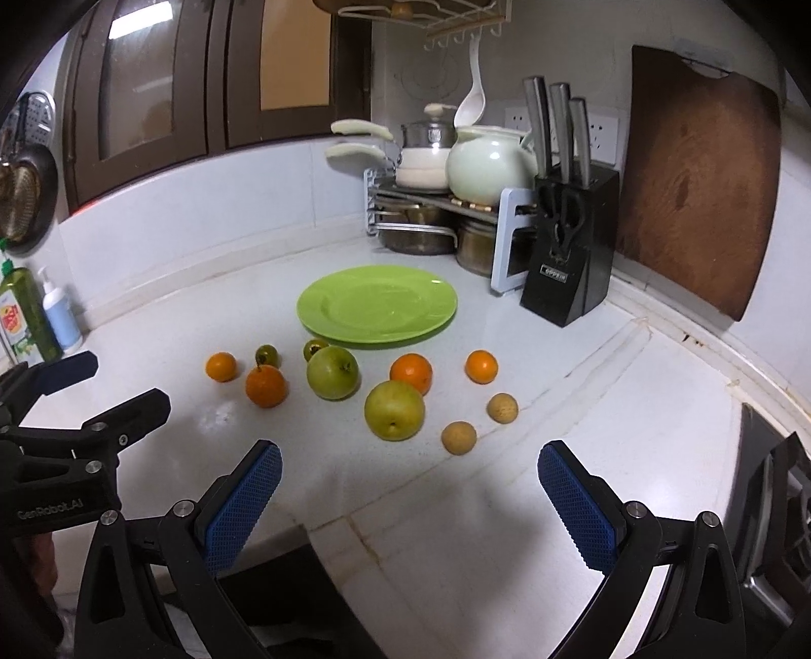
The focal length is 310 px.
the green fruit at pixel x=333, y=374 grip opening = 49 mm.
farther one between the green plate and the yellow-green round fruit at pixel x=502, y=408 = The green plate.
